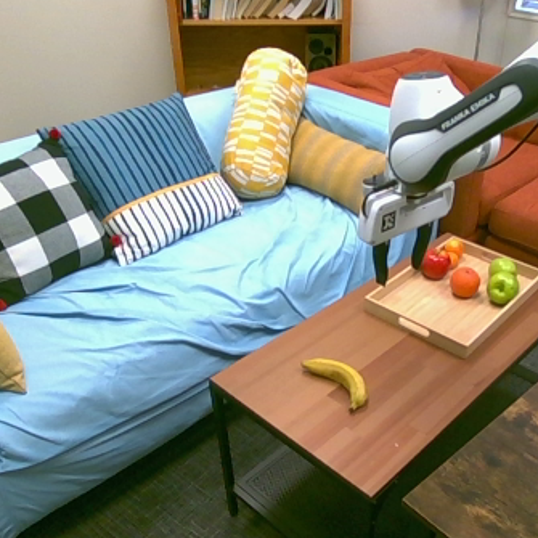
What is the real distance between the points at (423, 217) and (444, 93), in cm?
22.8
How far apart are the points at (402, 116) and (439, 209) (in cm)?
21.2
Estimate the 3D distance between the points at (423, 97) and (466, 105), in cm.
15.2
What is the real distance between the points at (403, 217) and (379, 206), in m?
0.071
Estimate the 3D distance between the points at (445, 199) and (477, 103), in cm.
33.6
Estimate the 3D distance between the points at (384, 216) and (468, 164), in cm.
17.2
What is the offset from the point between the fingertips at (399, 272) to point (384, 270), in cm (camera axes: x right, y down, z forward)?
-3.0, 0.0, -5.3
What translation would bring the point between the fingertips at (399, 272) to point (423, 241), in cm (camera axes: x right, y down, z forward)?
4.2, -5.4, -1.3
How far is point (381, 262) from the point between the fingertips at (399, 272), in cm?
7.0
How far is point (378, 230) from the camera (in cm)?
102.1
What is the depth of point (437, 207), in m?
1.105
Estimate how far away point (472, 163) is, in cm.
90.7
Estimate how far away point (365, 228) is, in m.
1.019
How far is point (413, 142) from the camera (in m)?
0.851
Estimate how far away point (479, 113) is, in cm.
78.5
